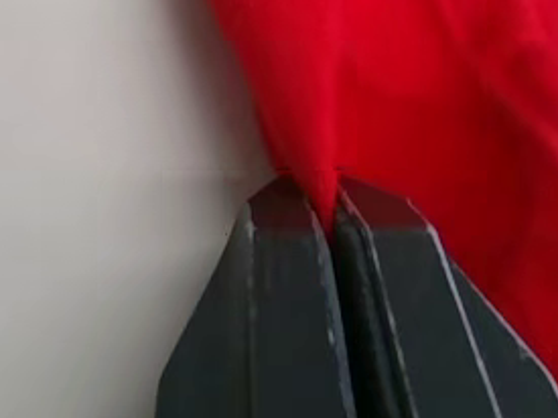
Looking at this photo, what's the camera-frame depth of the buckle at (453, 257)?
not in view

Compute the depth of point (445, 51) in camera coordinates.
10.7cm

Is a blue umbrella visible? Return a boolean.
false

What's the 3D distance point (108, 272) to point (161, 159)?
1.6cm

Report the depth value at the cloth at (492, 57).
10.8cm

